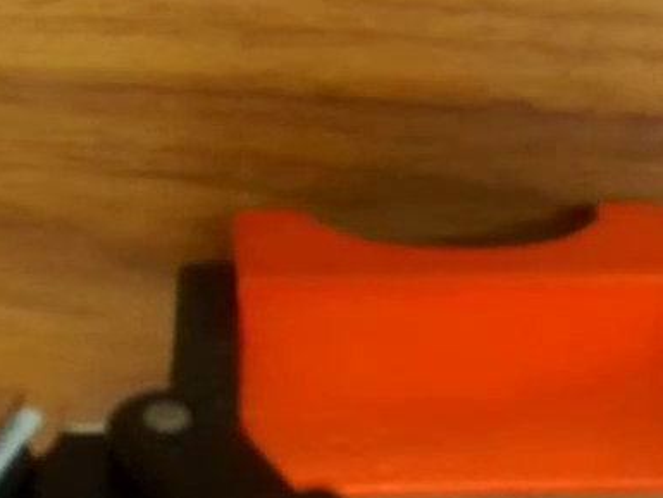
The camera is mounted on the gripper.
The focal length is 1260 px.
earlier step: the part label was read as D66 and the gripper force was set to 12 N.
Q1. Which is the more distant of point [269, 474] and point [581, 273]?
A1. Point [581, 273]

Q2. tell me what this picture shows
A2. a blurry close-up of an orange-red piece with a curved notch on a brown wood-grain surface, with dark mechanical parts at the lower left.

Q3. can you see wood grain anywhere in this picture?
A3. yes, there's wood grain across the upper part of the picture.

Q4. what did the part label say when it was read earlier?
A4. it said D66

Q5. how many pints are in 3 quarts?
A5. 6 pints

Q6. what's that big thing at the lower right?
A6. it's a bright orange-red, blocky piece with a curved notch in its top edge.

